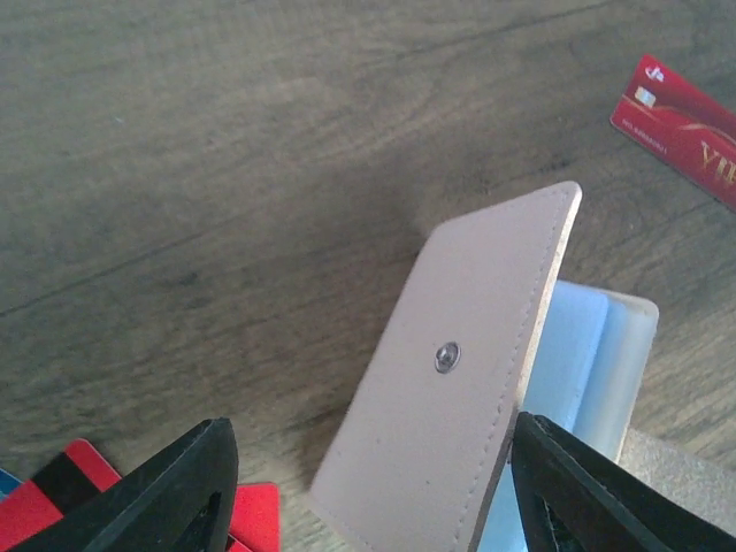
The distance separating the red VIP card seen at [662, 112] from the fingertips is 0.235 m.
